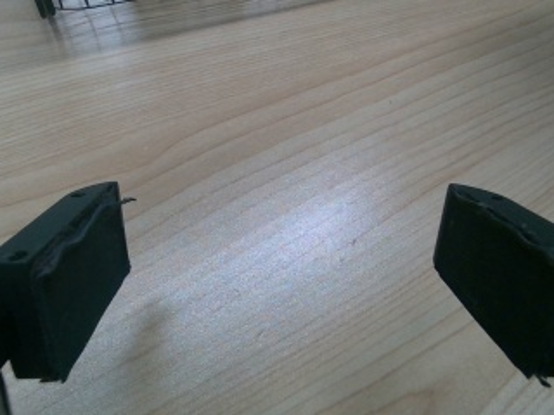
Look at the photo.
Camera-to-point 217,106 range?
6.8 inches
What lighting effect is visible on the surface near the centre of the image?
A soft, bluish-white glare
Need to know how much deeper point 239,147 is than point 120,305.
1.6 inches
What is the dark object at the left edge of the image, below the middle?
It is one of the gripper's fingers.
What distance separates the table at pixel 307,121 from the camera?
7.0 inches
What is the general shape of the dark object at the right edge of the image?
Blocky, with flat faces
